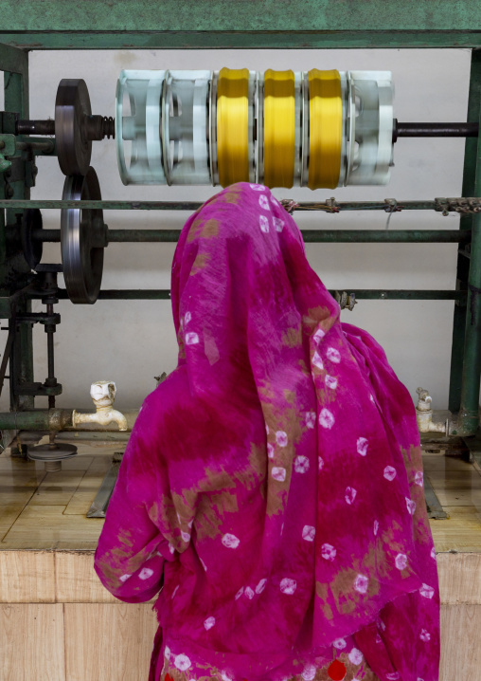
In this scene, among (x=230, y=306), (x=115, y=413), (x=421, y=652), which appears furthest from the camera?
(x=115, y=413)

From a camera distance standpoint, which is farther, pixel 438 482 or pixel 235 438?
pixel 438 482

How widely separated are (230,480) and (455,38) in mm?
1387

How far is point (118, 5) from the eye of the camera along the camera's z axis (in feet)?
6.19

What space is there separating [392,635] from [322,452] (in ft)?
1.30

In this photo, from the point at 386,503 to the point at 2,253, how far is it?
142 cm

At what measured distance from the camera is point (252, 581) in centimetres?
129

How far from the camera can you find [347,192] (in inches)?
125

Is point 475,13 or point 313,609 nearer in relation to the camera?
point 313,609

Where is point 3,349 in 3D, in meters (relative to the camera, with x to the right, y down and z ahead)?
(-0.99, 0.04, 3.33)

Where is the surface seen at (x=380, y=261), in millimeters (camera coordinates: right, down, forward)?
(564, -319, 3227)

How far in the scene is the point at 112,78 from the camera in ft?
10.1

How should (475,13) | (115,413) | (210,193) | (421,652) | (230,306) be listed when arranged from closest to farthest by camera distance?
(230,306)
(421,652)
(475,13)
(115,413)
(210,193)

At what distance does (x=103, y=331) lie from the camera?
3.38 m

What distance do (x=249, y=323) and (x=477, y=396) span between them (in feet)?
4.12

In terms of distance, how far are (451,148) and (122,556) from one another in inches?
92.7

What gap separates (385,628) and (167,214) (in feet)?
6.78

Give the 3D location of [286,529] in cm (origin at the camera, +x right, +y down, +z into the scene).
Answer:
(8, 31, 132)

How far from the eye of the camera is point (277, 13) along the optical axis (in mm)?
1879

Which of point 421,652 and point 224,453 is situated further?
point 421,652

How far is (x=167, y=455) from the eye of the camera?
122 cm

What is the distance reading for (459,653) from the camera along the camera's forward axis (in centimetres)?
202

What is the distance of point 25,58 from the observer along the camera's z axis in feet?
7.87
